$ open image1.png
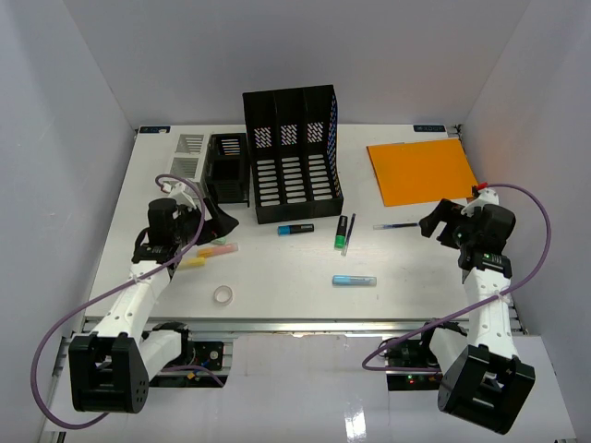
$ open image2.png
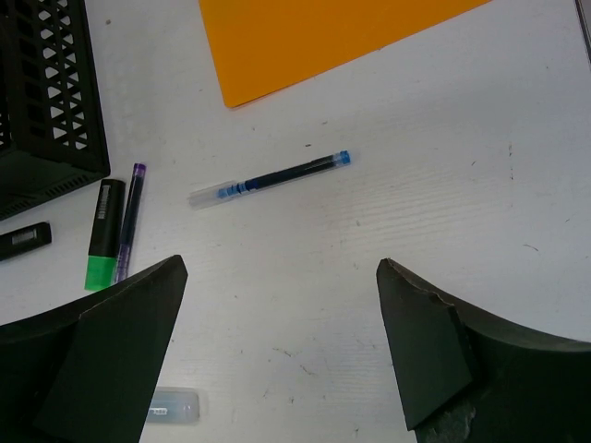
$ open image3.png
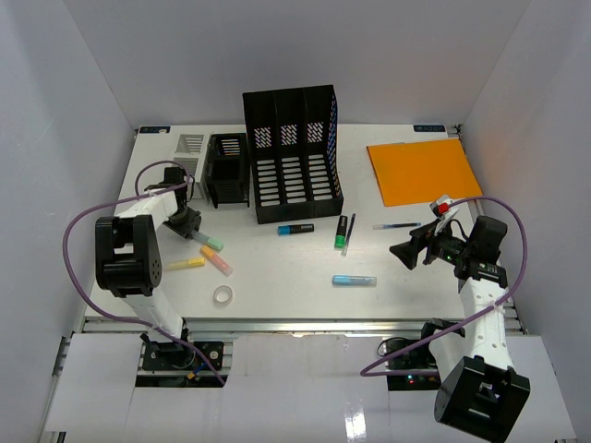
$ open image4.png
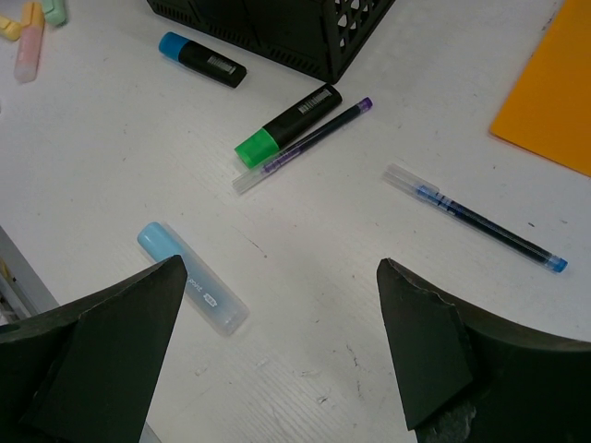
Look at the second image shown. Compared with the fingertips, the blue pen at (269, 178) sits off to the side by 15 mm to the left.
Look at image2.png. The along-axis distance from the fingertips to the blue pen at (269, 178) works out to 131 mm.
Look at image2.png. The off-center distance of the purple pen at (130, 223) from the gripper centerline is 147 mm to the left.
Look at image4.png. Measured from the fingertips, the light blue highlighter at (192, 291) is 174 mm away.
